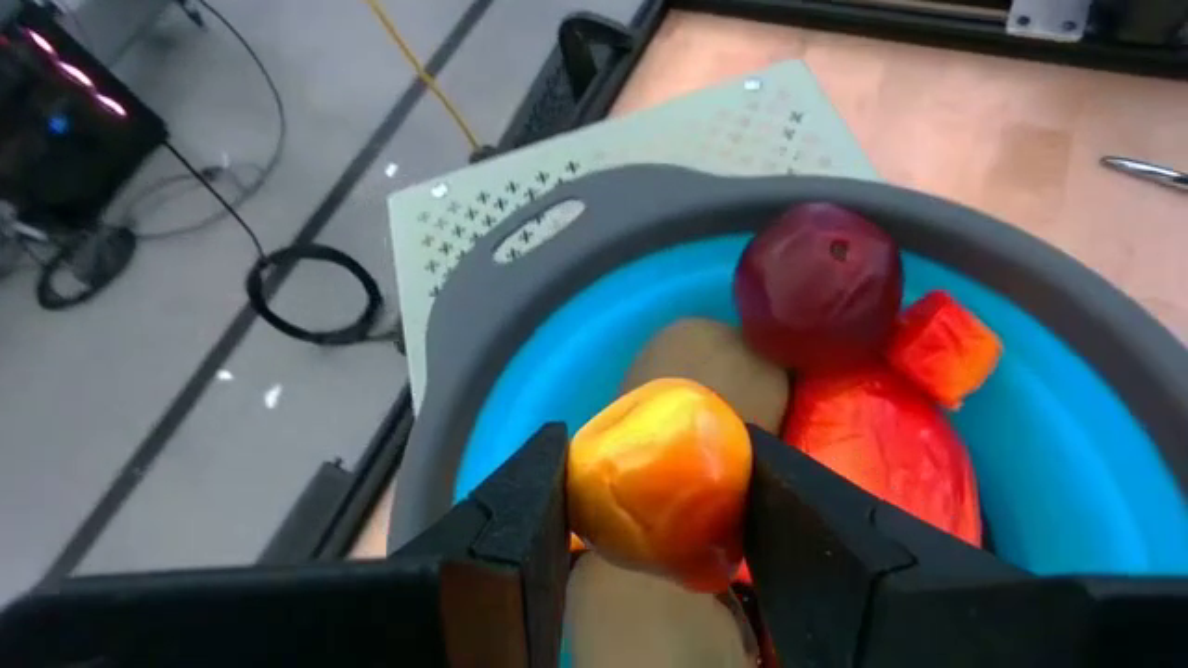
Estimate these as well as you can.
In this image, the depth of the dark red ball at (819, 281) is roughly 15.6cm.
Side to side, the width of the small orange-yellow fruit at (661, 477) is about 2.6cm.
In reality, the dark red ball at (819, 281) is 4.4cm wide.
Measured in 3D, the distance from the dark red ball at (819, 281) to the small orange-yellow fruit at (661, 477) is 9.4cm.
